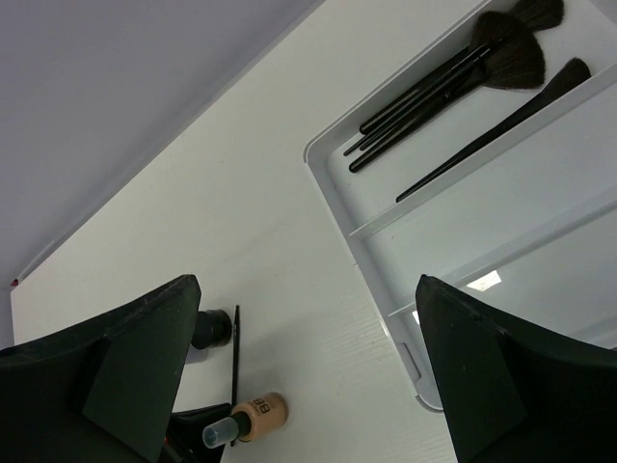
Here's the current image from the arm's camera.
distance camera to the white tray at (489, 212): 31.4 centimetres
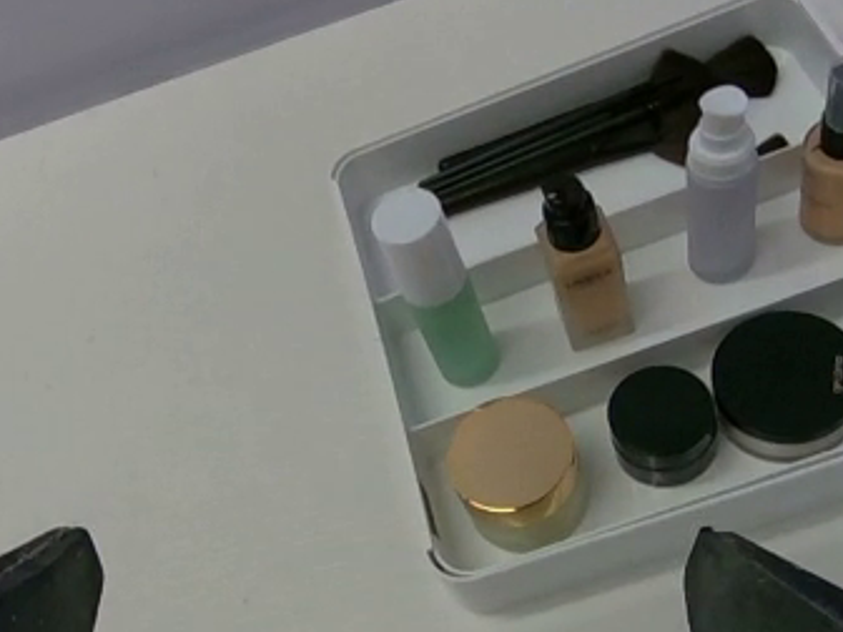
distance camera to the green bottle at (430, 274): 41.7 centimetres
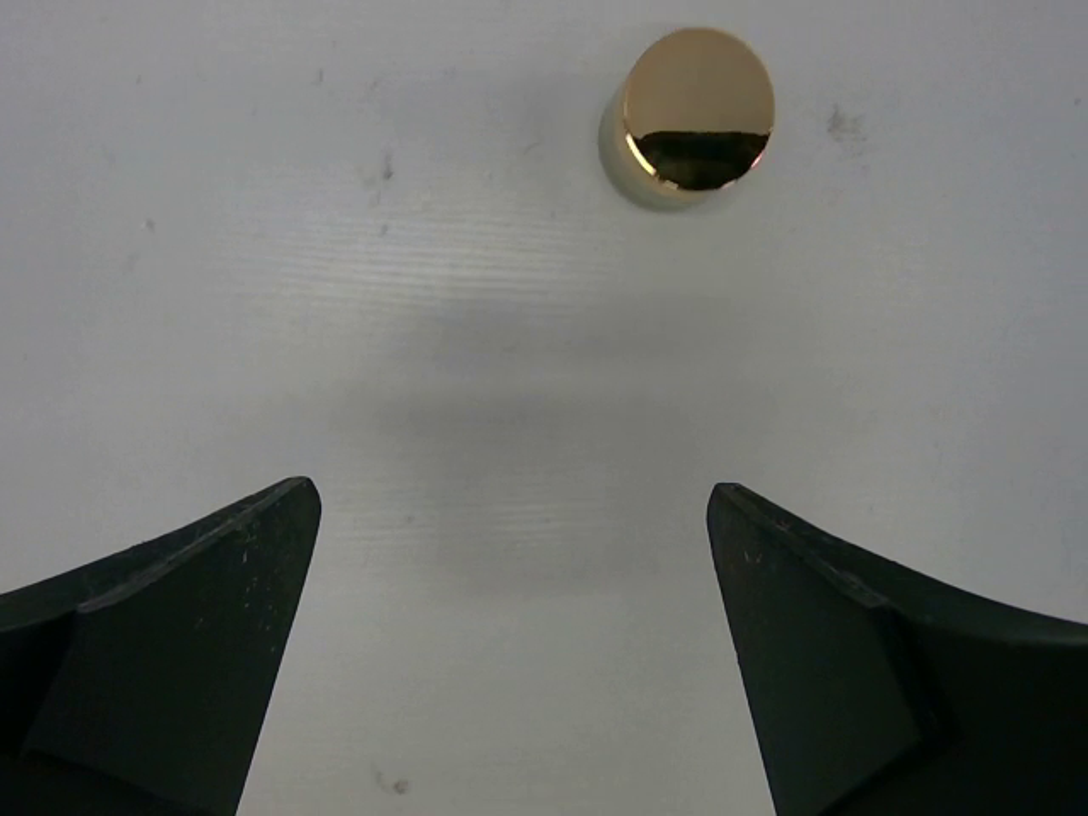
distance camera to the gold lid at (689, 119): 23.4 centimetres
